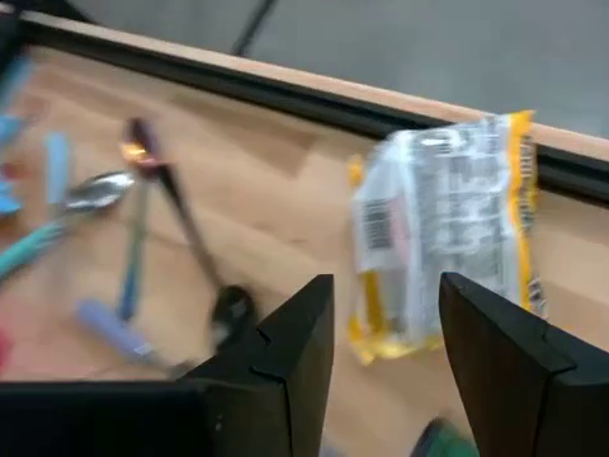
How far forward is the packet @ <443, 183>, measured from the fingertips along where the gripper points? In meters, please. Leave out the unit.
0.123
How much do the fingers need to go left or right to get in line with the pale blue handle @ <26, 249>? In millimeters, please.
left 320
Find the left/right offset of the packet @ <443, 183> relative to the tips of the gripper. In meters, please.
right 0.037
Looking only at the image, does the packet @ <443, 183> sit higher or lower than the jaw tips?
higher
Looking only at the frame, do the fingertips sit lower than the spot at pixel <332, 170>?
yes
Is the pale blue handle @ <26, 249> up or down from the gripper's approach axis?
down
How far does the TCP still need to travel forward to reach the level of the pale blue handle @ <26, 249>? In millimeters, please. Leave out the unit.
256
